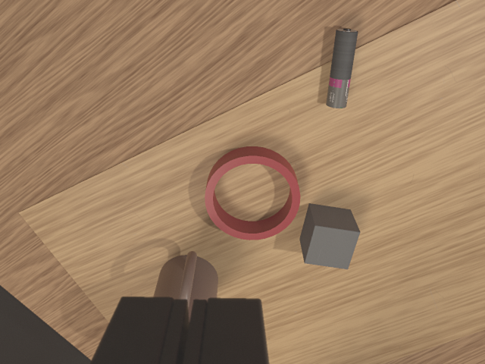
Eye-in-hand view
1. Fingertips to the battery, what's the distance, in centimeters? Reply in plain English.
The battery is 33.8 centimeters away.
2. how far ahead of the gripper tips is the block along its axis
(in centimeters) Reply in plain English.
29.5 centimeters or so.
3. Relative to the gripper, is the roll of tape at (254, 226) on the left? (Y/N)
N
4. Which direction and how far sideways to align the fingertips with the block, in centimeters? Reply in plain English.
Best guess: 8.5 centimeters to the right.
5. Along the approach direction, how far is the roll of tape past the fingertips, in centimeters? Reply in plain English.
I'd say 32.7 centimeters.
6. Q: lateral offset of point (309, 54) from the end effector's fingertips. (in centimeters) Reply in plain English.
That's 6.1 centimeters to the right.
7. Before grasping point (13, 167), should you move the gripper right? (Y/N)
N
